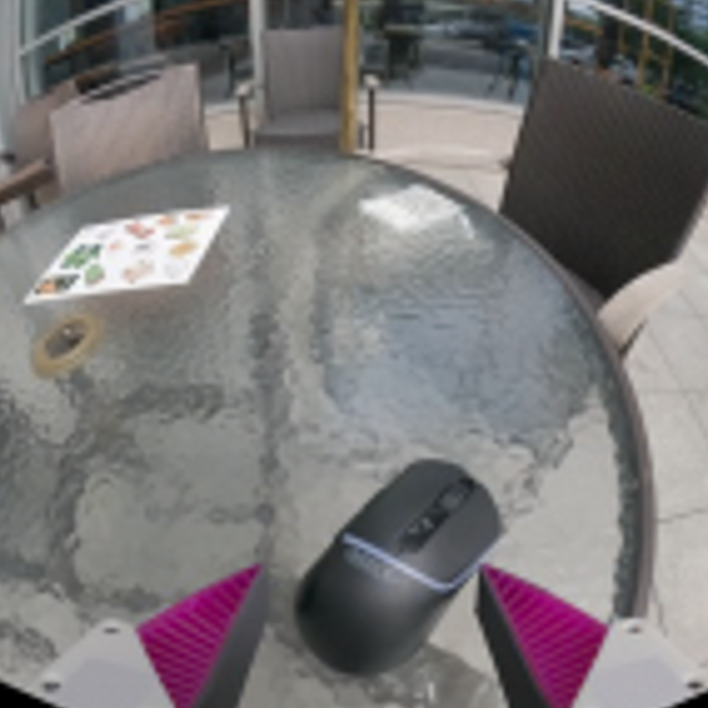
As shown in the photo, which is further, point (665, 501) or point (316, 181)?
point (665, 501)

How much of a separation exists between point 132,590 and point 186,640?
5.19 inches

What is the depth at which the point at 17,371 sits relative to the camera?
30.3cm

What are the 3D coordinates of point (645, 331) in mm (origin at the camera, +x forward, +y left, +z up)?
(1529, -1212, 128)

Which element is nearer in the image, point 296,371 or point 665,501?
point 296,371

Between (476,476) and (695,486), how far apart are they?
1.310 m

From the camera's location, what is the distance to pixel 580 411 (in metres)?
0.273

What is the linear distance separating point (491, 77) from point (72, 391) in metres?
3.353

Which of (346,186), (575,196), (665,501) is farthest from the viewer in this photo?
(665,501)

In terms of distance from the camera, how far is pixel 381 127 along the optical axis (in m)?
2.461

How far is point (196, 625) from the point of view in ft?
0.325

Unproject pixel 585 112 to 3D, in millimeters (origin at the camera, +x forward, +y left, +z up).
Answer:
(791, -527, 584)

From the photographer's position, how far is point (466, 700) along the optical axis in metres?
0.153

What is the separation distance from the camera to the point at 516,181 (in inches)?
39.38

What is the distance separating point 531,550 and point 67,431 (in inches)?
12.30

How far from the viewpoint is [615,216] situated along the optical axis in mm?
821

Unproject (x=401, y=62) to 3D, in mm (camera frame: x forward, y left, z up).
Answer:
(2570, -314, 2094)

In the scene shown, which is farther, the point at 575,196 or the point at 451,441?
the point at 575,196

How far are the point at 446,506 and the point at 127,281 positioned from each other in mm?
355

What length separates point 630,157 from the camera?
29.21 inches

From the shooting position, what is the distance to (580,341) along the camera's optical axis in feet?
1.055

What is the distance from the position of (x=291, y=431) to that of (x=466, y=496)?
11.6 cm

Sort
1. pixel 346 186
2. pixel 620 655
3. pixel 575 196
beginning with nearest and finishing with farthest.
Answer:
pixel 620 655 → pixel 346 186 → pixel 575 196
